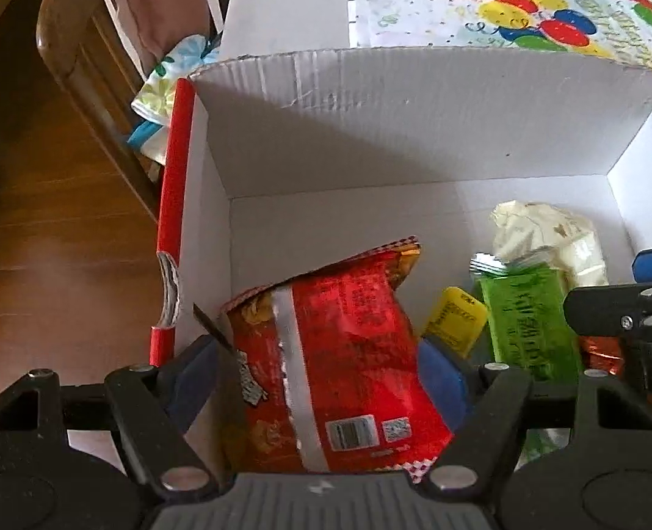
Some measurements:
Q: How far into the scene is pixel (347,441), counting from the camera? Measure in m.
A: about 0.166 m
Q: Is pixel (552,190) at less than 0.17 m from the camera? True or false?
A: false
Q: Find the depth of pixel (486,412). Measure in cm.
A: about 7.9 cm
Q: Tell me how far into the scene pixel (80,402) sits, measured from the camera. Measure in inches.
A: about 3.3 in
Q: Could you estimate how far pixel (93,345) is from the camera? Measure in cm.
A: about 95.6 cm
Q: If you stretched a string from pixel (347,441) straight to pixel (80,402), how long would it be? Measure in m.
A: about 0.108 m
